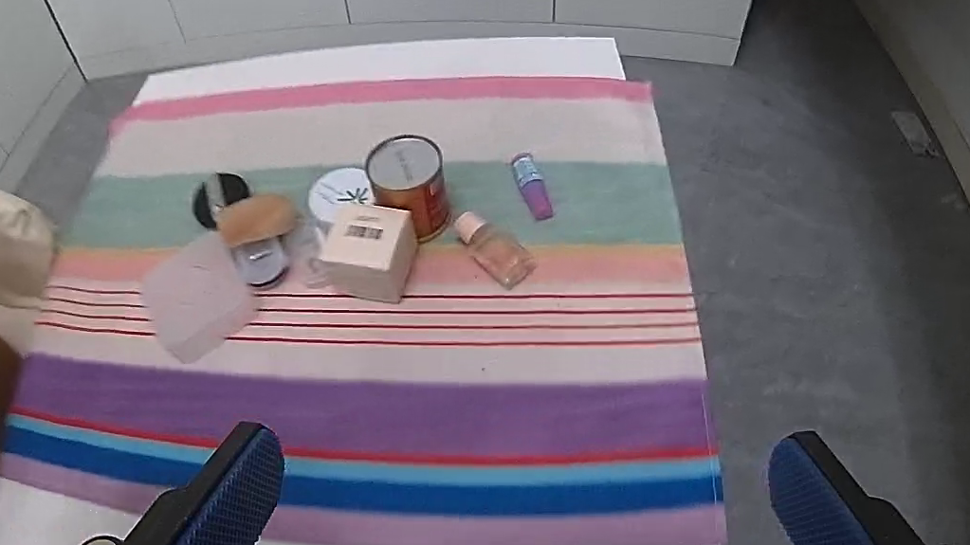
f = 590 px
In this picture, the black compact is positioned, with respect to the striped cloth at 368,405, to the left.
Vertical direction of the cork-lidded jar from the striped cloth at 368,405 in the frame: up
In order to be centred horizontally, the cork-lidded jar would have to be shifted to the right.
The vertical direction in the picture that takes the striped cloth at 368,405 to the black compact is up.
